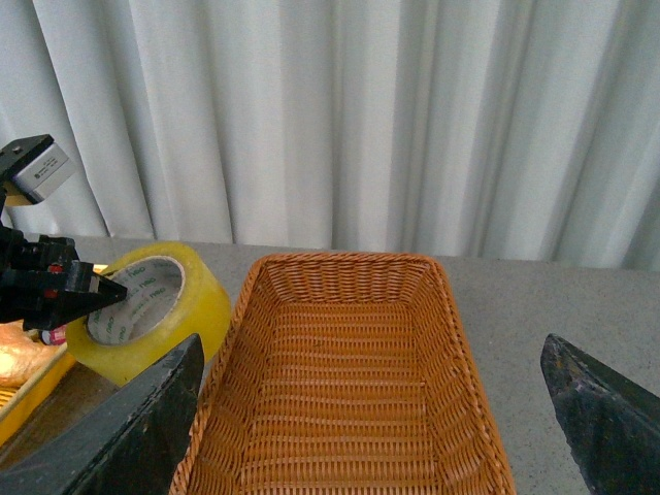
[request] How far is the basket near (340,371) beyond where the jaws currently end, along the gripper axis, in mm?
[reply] 248 millimeters.
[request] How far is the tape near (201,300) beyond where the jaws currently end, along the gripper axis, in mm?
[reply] 171 millimeters.
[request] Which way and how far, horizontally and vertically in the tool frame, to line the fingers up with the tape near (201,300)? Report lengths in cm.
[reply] Left by 10.5 centimeters and down by 11.5 centimeters.
